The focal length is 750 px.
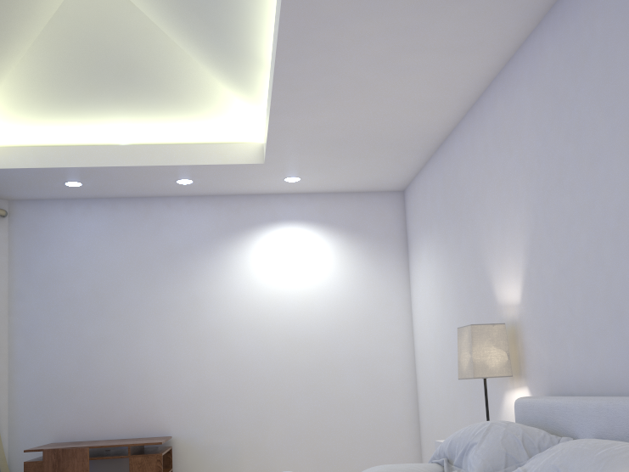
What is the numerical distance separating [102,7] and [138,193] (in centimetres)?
167

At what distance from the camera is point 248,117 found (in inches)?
212

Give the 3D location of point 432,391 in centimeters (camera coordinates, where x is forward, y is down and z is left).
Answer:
(550, 115, -88)

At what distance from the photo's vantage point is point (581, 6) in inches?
122

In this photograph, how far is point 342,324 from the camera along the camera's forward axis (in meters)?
6.03

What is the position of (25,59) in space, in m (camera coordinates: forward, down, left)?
(4.88, -1.12, 1.83)

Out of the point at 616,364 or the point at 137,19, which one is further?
the point at 137,19

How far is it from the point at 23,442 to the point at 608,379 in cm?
443

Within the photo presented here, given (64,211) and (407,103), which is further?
(64,211)

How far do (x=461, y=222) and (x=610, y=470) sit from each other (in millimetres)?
2883

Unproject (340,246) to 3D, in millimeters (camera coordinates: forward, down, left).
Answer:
(6160, 89, -216)

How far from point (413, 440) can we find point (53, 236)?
328 centimetres

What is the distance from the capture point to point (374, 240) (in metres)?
6.20

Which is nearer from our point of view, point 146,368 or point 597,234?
point 597,234

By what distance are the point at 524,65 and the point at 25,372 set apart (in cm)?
424

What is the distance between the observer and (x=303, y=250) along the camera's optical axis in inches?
241

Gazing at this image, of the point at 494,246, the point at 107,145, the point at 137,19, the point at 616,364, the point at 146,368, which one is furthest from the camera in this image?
the point at 146,368

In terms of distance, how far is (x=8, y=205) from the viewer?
5967 millimetres

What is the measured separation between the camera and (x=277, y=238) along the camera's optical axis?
20.1 ft

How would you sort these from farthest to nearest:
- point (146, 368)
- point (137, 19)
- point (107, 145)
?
1. point (146, 368)
2. point (107, 145)
3. point (137, 19)

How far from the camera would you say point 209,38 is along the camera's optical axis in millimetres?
4574

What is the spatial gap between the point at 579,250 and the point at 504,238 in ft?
2.85

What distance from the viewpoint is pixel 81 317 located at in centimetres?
584
